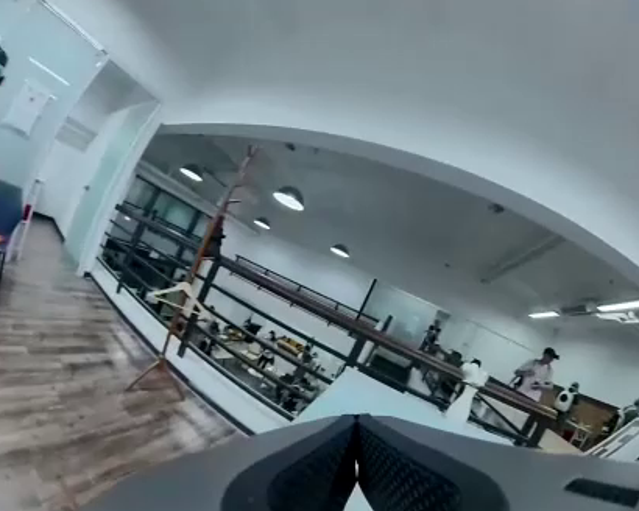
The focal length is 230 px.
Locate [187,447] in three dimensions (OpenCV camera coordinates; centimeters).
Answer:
(-74.2, 96.8, 92.8)

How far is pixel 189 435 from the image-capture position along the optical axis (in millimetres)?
1023

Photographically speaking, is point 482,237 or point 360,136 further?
point 482,237

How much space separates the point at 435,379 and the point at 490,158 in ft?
14.022

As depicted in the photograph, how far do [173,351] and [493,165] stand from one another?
2.717 metres

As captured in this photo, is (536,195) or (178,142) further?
(178,142)

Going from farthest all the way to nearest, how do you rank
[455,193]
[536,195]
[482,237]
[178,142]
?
1. [178,142]
2. [482,237]
3. [455,193]
4. [536,195]

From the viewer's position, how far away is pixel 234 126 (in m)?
2.226

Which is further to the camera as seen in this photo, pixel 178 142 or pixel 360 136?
pixel 178 142

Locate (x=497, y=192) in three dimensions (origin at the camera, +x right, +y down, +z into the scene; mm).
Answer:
(1125, -456, 1276)

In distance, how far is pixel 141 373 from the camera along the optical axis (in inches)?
53.48

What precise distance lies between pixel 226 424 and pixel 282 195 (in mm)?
3243

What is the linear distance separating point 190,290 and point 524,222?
14.816ft

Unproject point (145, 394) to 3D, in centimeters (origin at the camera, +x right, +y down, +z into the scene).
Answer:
(-113.1, 81.3, 117.2)

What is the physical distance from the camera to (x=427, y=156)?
1419 mm

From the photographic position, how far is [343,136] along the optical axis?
1.682 metres

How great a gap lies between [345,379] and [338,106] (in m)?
1.930

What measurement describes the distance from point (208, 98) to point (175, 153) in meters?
3.538

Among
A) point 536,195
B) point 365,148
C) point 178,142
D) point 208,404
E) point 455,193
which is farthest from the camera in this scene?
point 178,142

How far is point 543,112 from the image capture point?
4.015ft

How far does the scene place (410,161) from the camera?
1.535 meters

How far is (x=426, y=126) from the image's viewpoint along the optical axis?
58.50 inches

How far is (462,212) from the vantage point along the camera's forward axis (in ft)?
12.752
